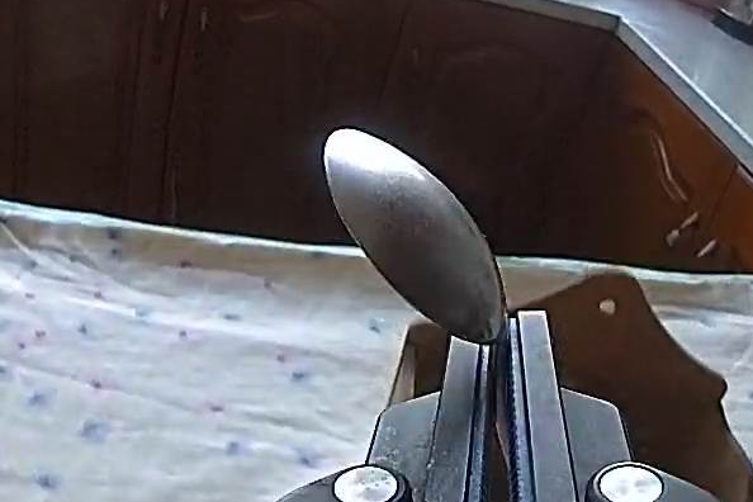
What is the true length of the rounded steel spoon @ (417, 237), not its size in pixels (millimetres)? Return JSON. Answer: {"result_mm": 35}
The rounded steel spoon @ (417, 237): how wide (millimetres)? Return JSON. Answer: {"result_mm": 14}
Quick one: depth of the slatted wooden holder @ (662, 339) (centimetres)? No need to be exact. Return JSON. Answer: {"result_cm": 32}
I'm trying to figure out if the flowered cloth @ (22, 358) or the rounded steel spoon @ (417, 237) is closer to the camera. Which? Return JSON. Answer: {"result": "rounded steel spoon"}
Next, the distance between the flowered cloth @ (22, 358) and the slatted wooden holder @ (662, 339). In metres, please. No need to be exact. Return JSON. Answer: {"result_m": 0.35}
